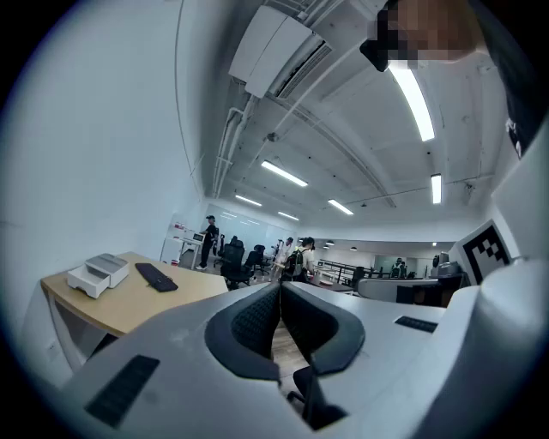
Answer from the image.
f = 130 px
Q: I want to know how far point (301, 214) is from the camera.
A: That's 5946 millimeters.
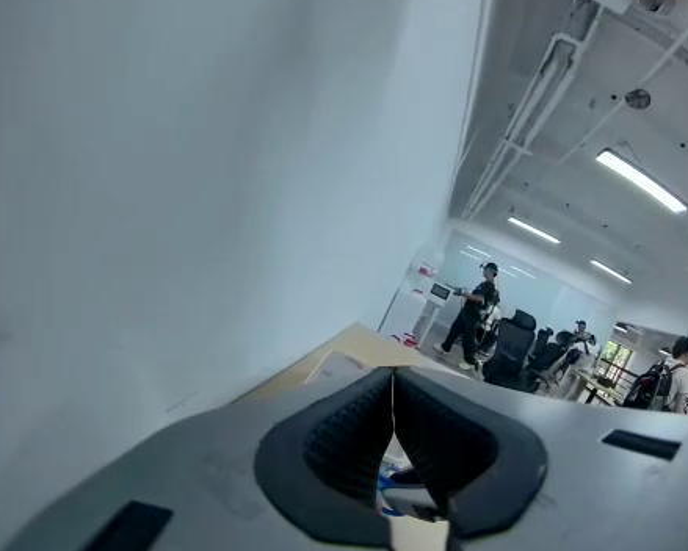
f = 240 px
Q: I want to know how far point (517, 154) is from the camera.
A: That's 1853 millimeters.
